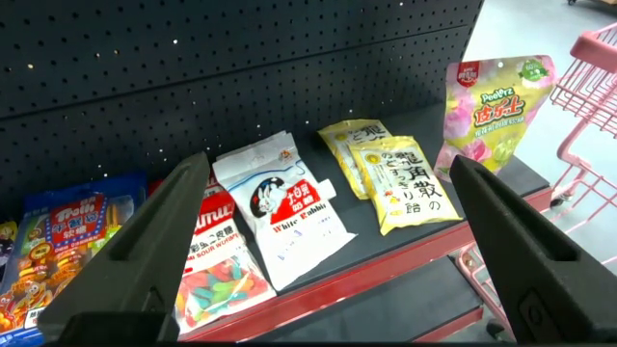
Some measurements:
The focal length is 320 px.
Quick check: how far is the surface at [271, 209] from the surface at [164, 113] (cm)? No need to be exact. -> Just about 23 cm.
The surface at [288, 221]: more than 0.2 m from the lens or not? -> Yes
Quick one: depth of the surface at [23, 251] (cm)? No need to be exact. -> About 42 cm from the camera.
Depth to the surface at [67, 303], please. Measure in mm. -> 66 mm or so.
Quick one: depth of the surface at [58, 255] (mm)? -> Approximately 416 mm.
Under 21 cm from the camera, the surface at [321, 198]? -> No
